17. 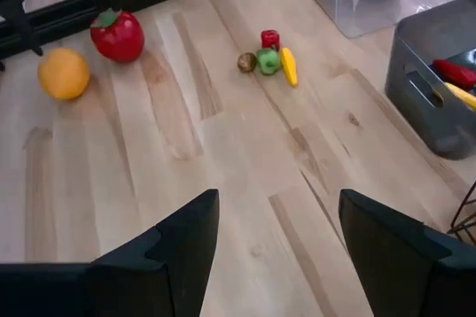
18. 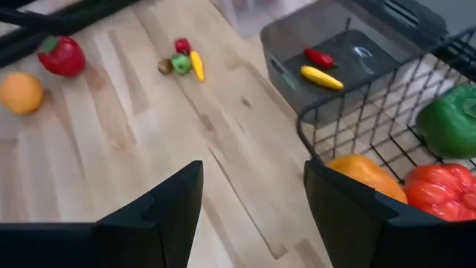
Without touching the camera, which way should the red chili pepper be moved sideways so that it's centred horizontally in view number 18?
left
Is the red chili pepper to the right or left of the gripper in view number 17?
right
